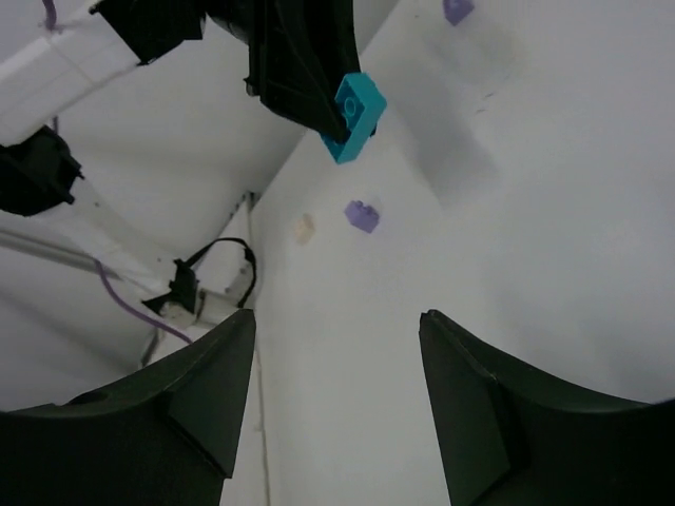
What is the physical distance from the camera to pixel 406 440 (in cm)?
36.6

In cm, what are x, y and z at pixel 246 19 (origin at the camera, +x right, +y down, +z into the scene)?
(-8.0, -19.2, 33.1)

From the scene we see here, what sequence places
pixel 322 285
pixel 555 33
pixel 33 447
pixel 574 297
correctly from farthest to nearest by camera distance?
pixel 322 285, pixel 555 33, pixel 574 297, pixel 33 447

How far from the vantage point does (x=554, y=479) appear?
2.39 inches

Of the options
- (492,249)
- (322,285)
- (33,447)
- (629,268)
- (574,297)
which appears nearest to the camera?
(33,447)

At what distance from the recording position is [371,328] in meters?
0.454

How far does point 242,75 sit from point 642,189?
0.711 meters

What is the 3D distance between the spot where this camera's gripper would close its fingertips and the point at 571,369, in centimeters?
20.9

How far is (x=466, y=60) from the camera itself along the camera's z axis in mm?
479

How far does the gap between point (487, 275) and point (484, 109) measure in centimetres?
18.6

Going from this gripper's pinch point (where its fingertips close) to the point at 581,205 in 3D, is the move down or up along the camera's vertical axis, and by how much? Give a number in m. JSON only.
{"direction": "up", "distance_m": 0.062}

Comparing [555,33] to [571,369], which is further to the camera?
[555,33]

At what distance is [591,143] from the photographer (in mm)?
321

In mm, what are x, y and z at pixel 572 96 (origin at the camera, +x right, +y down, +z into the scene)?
(193, -138, 349)

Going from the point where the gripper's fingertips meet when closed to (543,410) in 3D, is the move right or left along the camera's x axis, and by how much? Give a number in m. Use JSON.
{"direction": "right", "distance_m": 0.032}

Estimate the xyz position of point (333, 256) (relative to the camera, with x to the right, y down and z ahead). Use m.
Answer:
(-0.015, -0.002, 0.568)

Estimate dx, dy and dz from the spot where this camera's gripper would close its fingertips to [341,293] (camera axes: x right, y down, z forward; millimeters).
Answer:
(-2, 23, 375)

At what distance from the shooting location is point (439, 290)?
1.298 feet

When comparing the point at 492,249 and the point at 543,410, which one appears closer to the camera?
the point at 543,410

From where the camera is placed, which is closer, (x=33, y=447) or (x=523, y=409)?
(x=33, y=447)

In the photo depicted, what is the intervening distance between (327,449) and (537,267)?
288 millimetres

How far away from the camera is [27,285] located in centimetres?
106.1

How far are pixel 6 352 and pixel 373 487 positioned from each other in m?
1.325

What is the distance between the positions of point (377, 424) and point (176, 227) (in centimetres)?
78.2

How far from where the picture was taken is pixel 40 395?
1380mm

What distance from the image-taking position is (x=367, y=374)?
43.6 cm

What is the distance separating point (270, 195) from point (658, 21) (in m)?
0.650
